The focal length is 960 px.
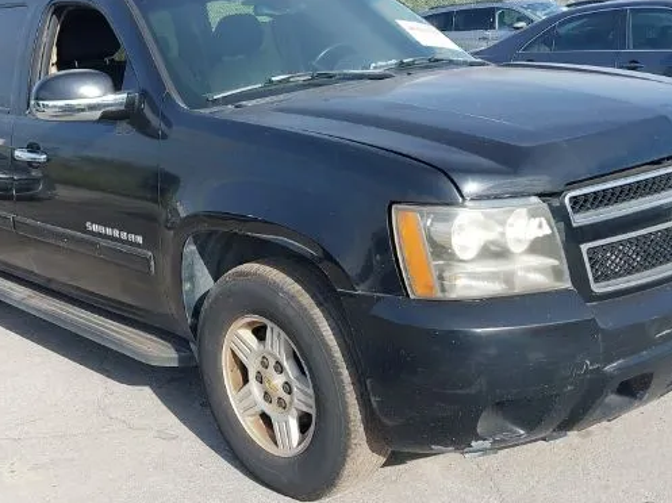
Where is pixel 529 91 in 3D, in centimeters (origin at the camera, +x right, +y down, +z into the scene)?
(72, -60, 364)

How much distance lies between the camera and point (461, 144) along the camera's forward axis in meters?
3.01

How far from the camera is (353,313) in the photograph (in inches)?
118

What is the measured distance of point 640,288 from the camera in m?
3.06

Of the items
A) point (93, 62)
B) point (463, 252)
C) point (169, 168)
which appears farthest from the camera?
point (93, 62)

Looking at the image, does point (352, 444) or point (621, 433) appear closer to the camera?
point (352, 444)

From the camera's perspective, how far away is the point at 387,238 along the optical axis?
2902 millimetres

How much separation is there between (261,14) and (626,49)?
19.0ft

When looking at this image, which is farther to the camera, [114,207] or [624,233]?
[114,207]

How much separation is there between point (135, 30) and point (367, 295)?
1751mm

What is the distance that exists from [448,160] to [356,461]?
3.42 feet

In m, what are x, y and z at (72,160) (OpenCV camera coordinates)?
(-1.16, -0.40, 4.14)

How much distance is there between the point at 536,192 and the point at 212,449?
1.83m

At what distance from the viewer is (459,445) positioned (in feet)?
9.92

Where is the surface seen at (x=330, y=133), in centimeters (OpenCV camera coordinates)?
(-2, -39, 318)

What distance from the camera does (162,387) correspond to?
4623 millimetres

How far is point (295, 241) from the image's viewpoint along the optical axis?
10.3ft

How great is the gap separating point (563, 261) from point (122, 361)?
9.16 feet

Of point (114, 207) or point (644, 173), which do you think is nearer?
point (644, 173)

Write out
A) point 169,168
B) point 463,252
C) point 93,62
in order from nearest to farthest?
point 463,252
point 169,168
point 93,62

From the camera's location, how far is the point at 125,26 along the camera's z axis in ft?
13.2

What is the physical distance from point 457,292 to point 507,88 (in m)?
1.17

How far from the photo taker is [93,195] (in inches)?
160
